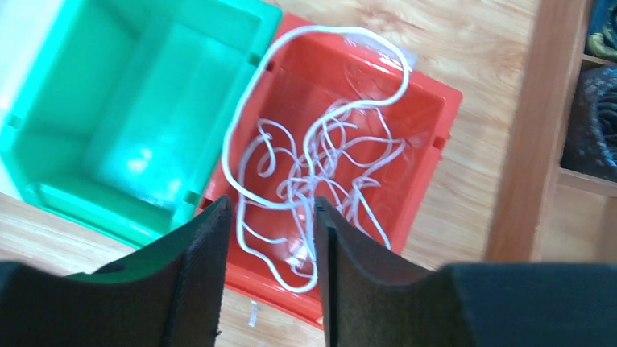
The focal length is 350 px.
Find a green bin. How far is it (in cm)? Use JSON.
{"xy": [109, 142], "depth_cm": 27.3}
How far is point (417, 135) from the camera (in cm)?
22.3
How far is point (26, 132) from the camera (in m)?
0.202
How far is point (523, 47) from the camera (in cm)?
29.3
